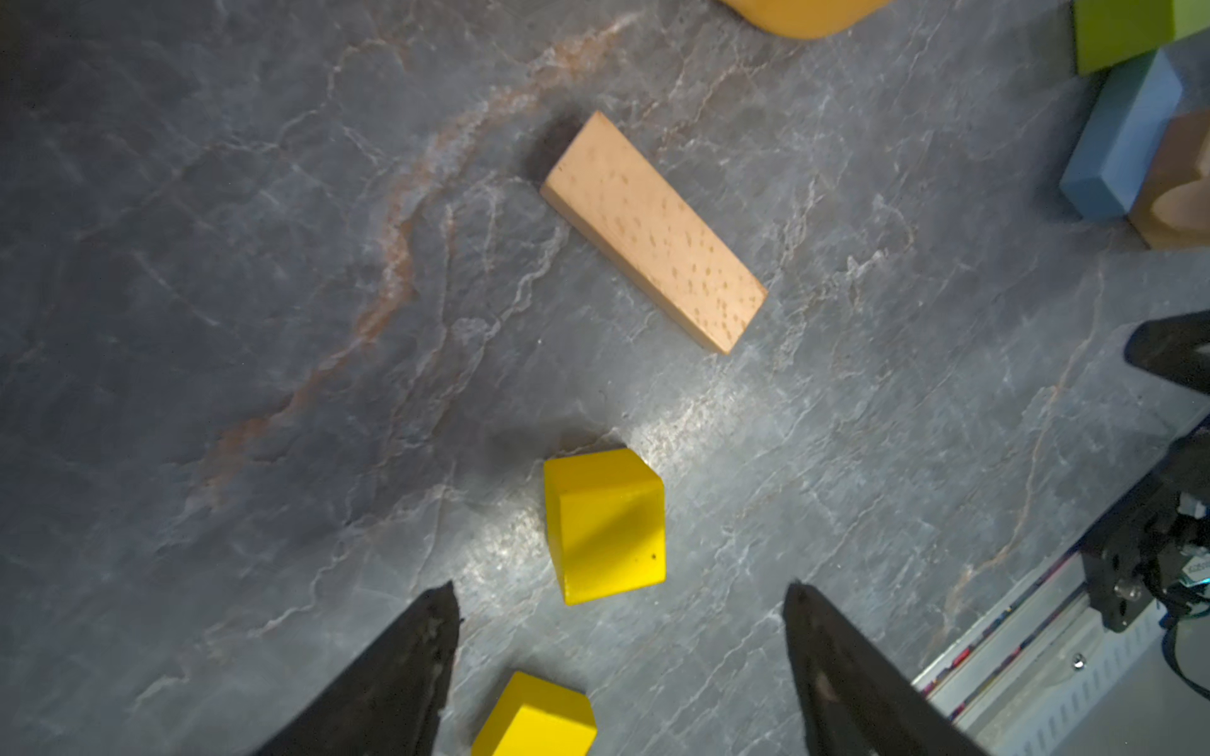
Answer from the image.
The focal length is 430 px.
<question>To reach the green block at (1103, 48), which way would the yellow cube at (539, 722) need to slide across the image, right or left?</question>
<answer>Right.</answer>
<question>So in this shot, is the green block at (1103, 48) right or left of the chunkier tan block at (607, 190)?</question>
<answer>Right.</answer>
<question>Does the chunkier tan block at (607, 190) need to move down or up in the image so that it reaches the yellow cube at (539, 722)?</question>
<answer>Down.</answer>
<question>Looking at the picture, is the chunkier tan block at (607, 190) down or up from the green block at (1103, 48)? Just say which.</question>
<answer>Down.</answer>
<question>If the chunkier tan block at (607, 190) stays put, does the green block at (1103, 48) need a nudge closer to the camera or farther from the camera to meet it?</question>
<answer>Closer.</answer>
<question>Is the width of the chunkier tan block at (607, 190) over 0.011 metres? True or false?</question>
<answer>True.</answer>
